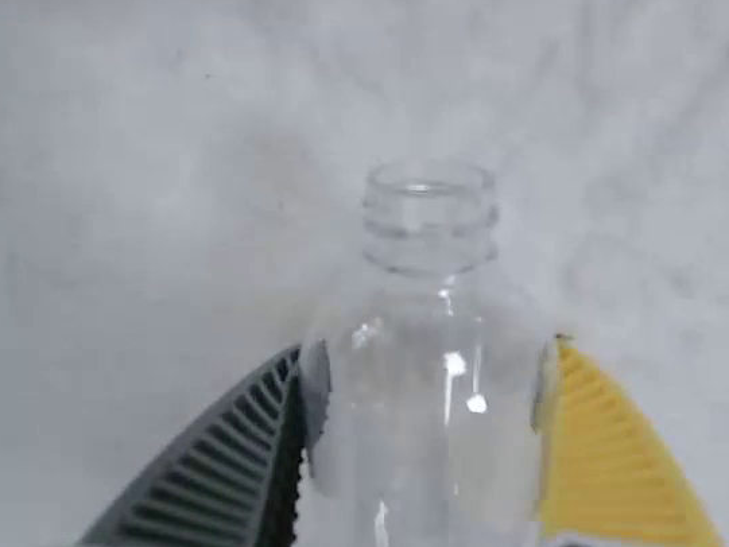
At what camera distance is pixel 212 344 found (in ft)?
0.56

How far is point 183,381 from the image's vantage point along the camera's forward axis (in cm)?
17.3

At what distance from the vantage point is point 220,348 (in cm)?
17.0

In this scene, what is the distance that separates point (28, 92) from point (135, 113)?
0.03 metres

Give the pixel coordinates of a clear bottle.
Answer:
(433, 248)

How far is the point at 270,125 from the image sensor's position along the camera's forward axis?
15.7 centimetres

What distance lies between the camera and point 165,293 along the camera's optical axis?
0.17m

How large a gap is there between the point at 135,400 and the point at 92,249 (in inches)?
1.73

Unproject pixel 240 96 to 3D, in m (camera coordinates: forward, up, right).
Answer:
(0.157, 0.045, -0.032)

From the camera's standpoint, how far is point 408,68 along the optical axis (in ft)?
0.50

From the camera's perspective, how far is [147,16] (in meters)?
0.15

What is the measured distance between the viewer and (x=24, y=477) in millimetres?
183

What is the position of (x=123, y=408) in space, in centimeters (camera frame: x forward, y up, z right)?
(17.6, -3.8, -6.8)

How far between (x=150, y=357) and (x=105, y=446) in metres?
0.03

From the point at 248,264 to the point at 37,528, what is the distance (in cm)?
10.5
